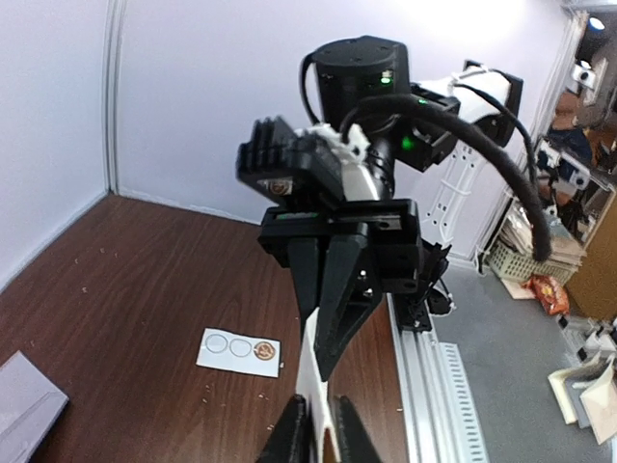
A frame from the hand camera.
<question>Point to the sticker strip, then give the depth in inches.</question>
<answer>239,348, 17.6 inches</answer>
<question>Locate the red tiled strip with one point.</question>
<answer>I can't tell, because I don't see any red tiled strip.</answer>
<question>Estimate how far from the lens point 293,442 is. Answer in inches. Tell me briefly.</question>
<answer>From the lens, point 293,442 is about 2.6 inches away.</answer>
